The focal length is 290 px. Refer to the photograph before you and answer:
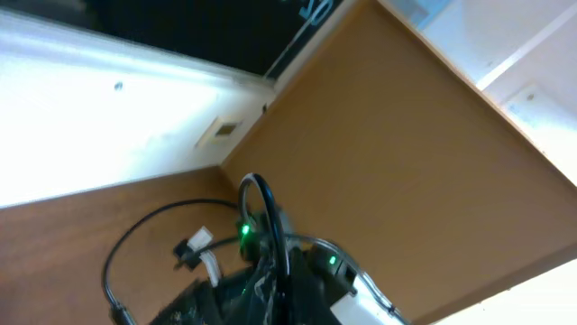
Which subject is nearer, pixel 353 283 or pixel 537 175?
pixel 353 283

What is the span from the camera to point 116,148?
0.667m

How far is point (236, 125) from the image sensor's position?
0.979 m

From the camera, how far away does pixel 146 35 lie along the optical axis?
1.759 ft

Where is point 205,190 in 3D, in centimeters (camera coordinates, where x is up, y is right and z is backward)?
(-9.4, -29.2, -101.6)

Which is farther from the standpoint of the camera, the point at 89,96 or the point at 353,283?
the point at 89,96

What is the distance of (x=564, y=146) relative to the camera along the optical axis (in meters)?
1.808

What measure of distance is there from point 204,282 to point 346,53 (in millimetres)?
758

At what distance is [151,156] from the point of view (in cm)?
78.7

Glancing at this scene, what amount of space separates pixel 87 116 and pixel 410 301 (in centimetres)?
97.6

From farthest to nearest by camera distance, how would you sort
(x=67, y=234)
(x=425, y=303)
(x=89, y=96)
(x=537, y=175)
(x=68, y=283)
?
1. (x=425, y=303)
2. (x=537, y=175)
3. (x=67, y=234)
4. (x=68, y=283)
5. (x=89, y=96)

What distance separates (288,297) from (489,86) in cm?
235.1

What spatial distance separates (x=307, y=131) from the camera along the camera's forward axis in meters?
0.972

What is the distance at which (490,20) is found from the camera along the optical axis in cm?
156.6

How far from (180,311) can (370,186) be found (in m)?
0.682

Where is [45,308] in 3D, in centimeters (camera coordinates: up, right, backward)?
(-25.8, -43.3, -51.4)

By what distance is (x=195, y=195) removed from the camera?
0.960 meters
